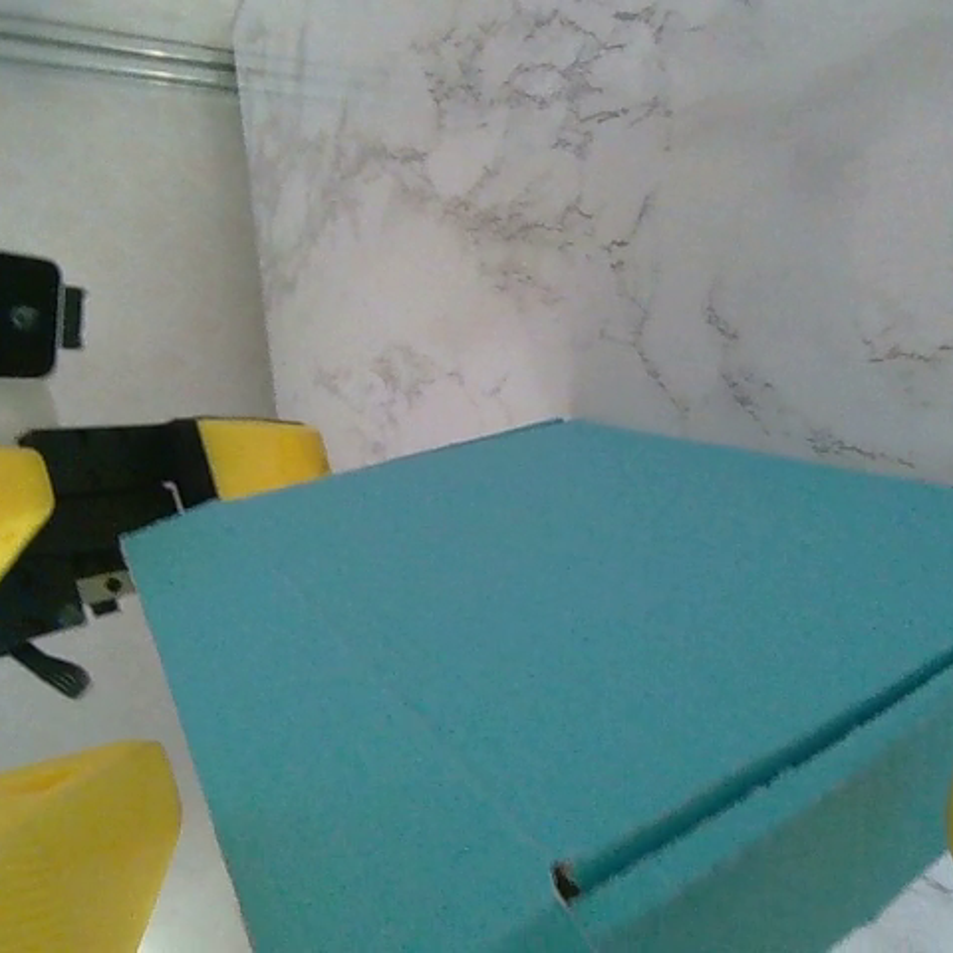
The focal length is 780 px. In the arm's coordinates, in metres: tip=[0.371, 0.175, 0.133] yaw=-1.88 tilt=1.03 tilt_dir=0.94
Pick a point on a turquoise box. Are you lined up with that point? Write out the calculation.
Turquoise box: at (550, 685)
Going straight down, the gripper lands at: (562, 784)
Error right in the picture ≈ -0.014 m
Error up in the picture ≈ 0.006 m
Picture right, in the arm's axes = (cos(yaw), sin(yaw)) = (cos(-1.88), sin(-1.88)) = (-0.304, -0.953)
Picture up, in the arm's axes = (-sin(yaw), cos(yaw)) = (0.953, -0.304)
Move = error right * picture right + error up * picture up = -0.014 * (-0.304, -0.953) + 0.006 * (0.953, -0.304) = (0.010, 0.012) m
Target = tip + move = (0.371, 0.175) + (0.010, 0.012) = (0.381, 0.187) m
Distance to move = sqrt(0.010^2 + 0.012^2) = 0.016 m
Lined up (within 0.02 m)? 0.016 < 0.02, so yes
